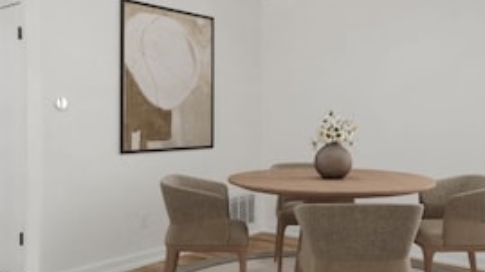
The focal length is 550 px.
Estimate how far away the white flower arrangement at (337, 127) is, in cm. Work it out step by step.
Edges: (315, 130), (357, 130)
Real span ~ 27.3 cm
Apparent span = 357 - 315 = 42 px
Distance = focal length * real span / apparent span = 550 * 27.3 / 42 = 357.5 cm
